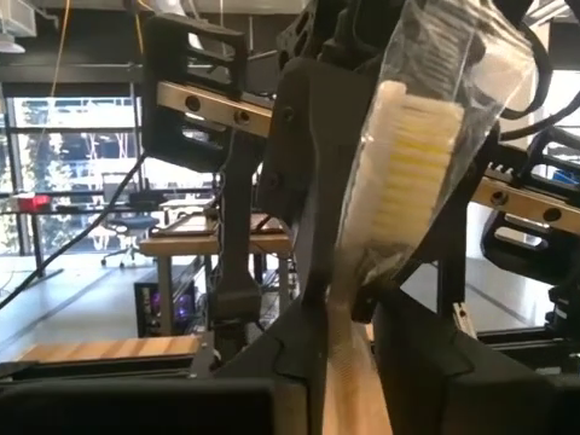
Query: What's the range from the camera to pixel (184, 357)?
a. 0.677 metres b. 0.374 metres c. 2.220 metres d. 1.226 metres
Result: a
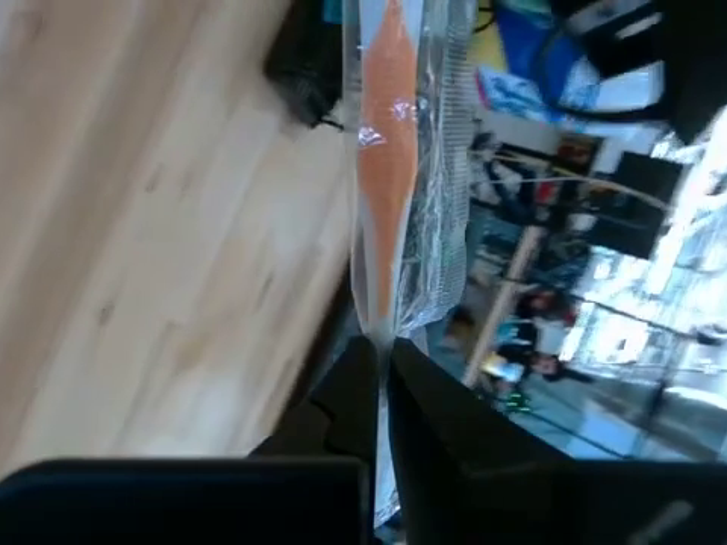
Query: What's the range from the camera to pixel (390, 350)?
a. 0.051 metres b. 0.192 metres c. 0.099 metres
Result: c
